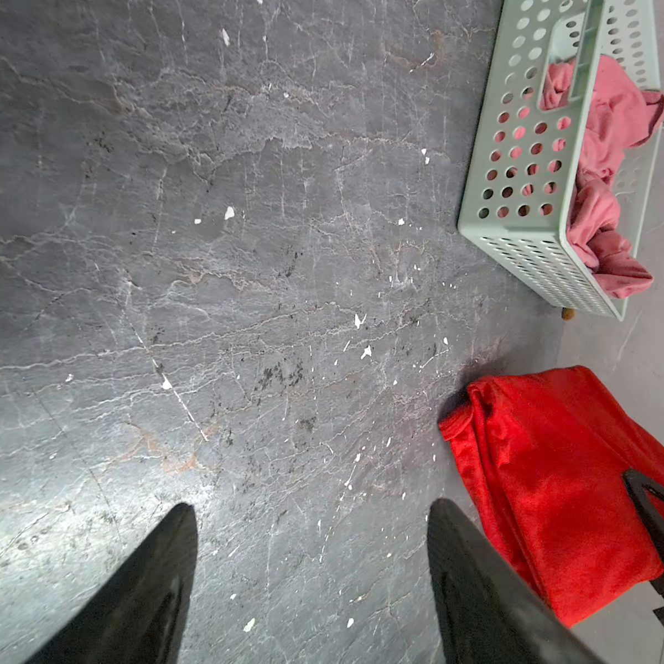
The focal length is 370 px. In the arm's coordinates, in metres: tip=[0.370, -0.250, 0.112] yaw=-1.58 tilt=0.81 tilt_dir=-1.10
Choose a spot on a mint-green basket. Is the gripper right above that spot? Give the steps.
Mint-green basket: at (525, 230)
Spot straight below the gripper: (160, 419)
Gap right in the image ≈ 0.244 m
Gap up in the image ≈ 0.086 m
Image right, in the arm's axes = (cos(yaw), sin(yaw)) = (cos(-1.58), sin(-1.58)) = (-0.009, -1.000)
Image up, in the arm's axes = (-sin(yaw), cos(yaw)) = (1.000, -0.009)
Move = gap right × image right + gap up × image up = 0.244 × (-0.009, -1.000) + 0.086 × (1.000, -0.009) = (0.084, -0.245) m
Target = tip + move = (0.370, -0.250) + (0.084, -0.245) = (0.454, -0.495) m
Distance to move = √(0.084² + (-0.245)²) = 0.259 m
Lined up (within 0.02 m)? 0.259 ≥ 0.02, so no
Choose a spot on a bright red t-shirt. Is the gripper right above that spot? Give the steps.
Bright red t-shirt: at (554, 477)
Spot straight below the gripper: (160, 419)
Gap right in the image ≈ 0.309 m
Gap up in the image ≈ -0.112 m
Image right, in the arm's axes = (cos(yaw), sin(yaw)) = (cos(-1.58), sin(-1.58)) = (-0.009, -1.000)
Image up, in the arm's axes = (-sin(yaw), cos(yaw)) = (1.000, -0.009)
Move = gap right × image right + gap up × image up = 0.309 × (-0.009, -1.000) + (-0.112) × (1.000, -0.009) = (-0.115, -0.308) m
Target = tip + move = (0.370, -0.250) + (-0.115, -0.308) = (0.255, -0.558) m
Distance to move = √((-0.115)² + (-0.308)²) = 0.329 m
Lined up (within 0.02 m)? 0.329 ≥ 0.02, so no
